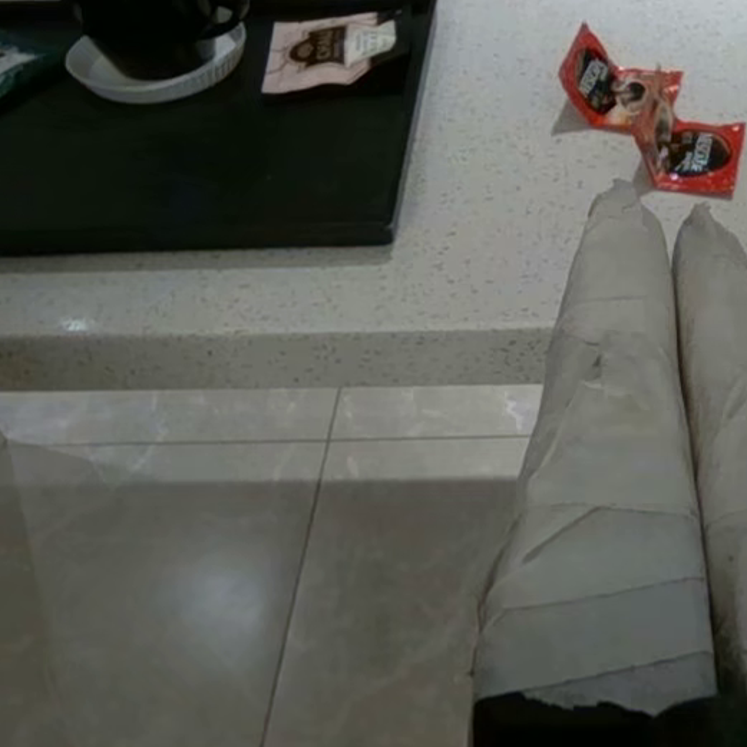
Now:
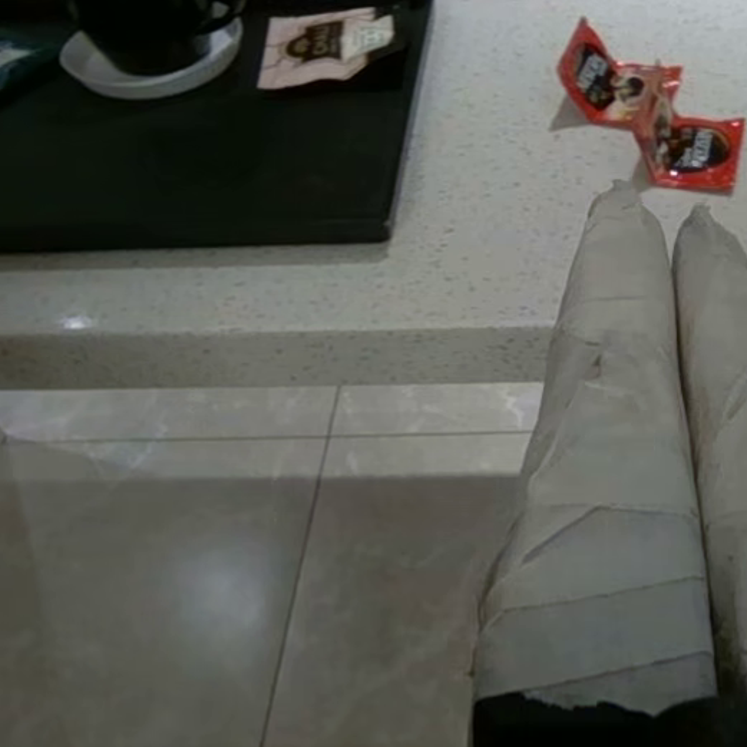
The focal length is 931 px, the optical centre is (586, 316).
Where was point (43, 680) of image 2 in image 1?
[43, 683]
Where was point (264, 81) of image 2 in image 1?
[268, 85]
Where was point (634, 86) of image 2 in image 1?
[635, 91]
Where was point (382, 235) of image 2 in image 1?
[385, 238]
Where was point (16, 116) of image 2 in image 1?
[21, 120]
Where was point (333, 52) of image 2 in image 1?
[336, 57]
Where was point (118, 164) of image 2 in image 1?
[122, 167]
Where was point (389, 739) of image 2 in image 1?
[388, 742]
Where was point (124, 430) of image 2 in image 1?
[124, 434]
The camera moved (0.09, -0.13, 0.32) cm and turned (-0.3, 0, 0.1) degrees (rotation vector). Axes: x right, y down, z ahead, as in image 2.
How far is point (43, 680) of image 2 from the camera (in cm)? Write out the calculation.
Match in image 1: (43, 683)
Lens distortion: small
Corrected for the turn = (43, 683) rotated by (0.3, 0, -0.1) degrees = (45, 678)
Shift in x = 45 - 43 = 2 px, too small to triangulate
Estimated depth ≈ 124.1 cm
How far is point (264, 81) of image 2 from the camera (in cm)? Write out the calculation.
Match in image 1: (268, 85)
Lens distortion: small
Corrected for the turn = (268, 85) rotated by (0.3, 0, -0.1) degrees = (267, 80)
Shift in x = 267 - 264 = 3 px, too small to triangulate
Estimated depth ≈ 53.4 cm
